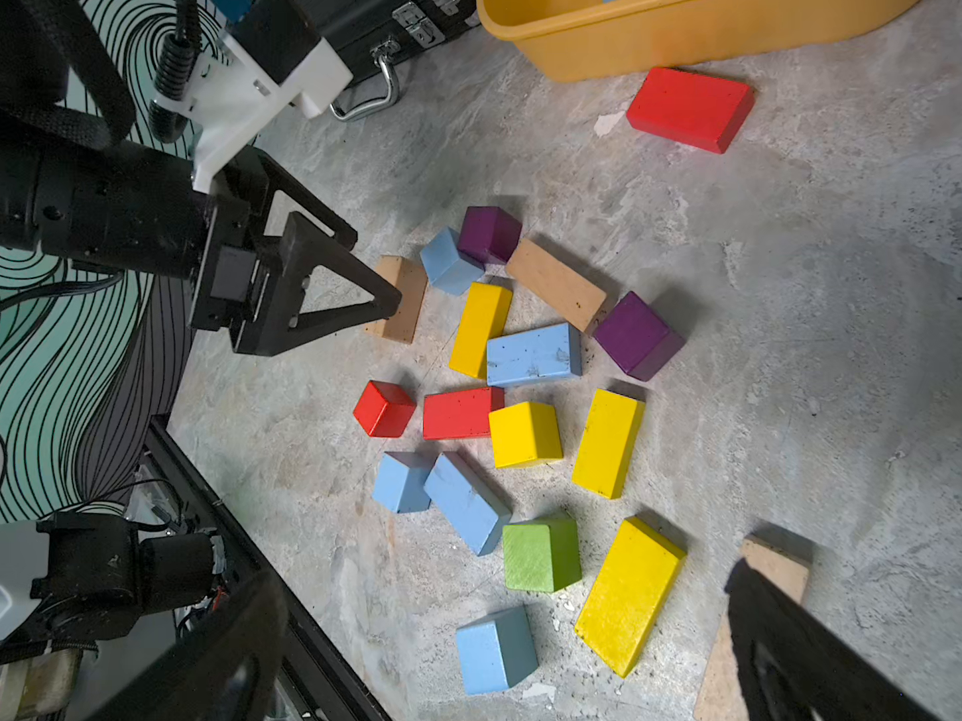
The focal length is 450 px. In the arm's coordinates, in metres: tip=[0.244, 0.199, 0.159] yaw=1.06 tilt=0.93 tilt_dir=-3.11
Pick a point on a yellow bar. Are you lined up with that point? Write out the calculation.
Yellow bar: at (644, 559)
Going straight down, the gripper lands at: (681, 534)
Offset right in the image ≈ -0.014 m
Offset up in the image ≈ -0.010 m
Image right, in the arm's axes = (cos(yaw), sin(yaw)) = (cos(1.06), sin(1.06)) = (0.489, 0.872)
Image up, in the arm's axes = (-sin(yaw), cos(yaw)) = (-0.872, 0.489)
Move = offset right · image right + offset up · image up = -0.014 · (0.489, 0.872) + (-0.010) · (-0.872, 0.489) = (0.002, -0.017) m
Target = tip + move = (0.244, 0.199) + (0.002, -0.017) = (0.246, 0.182) m
Distance to move = √(0.002² + (-0.017)²) = 0.017 m
Lined up (within 0.02 m)? 0.017 < 0.02, so yes
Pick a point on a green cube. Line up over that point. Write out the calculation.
Green cube: at (543, 549)
Going straight down, the gripper lands at: (681, 534)
Offset right in the image ≈ -0.060 m
Offset up in the image ≈ -0.009 m
Image right, in the arm's axes = (cos(yaw), sin(yaw)) = (cos(1.06), sin(1.06)) = (0.489, 0.872)
Image up, in the arm's axes = (-sin(yaw), cos(yaw)) = (-0.872, 0.489)
Move = offset right · image right + offset up · image up = -0.060 · (0.489, 0.872) + (-0.009) · (-0.872, 0.489) = (-0.021, -0.057) m
Target = tip + move = (0.244, 0.199) + (-0.021, -0.057) = (0.223, 0.142) m
Distance to move = √((-0.021)² + (-0.057)²) = 0.061 m
Lined up before the move (within 0.02 m)? 0.061 ≥ 0.02, so no
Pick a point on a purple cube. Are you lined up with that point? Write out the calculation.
Purple cube: at (640, 341)
Going straight down, the gripper lands at: (681, 534)
Offset right in the image ≈ -0.003 m
Offset up in the image ≈ 0.084 m
Image right, in the arm's axes = (cos(yaw), sin(yaw)) = (cos(1.06), sin(1.06)) = (0.489, 0.872)
Image up, in the arm's axes = (-sin(yaw), cos(yaw)) = (-0.872, 0.489)
Move = offset right · image right + offset up · image up = -0.003 · (0.489, 0.872) + 0.084 · (-0.872, 0.489) = (-0.075, 0.038) m
Target = tip + move = (0.244, 0.199) + (-0.075, 0.038) = (0.169, 0.237) m
Distance to move = √((-0.075)² + 0.038²) = 0.084 m
Lined up (within 0.02 m)? 0.084 ≥ 0.02, so no
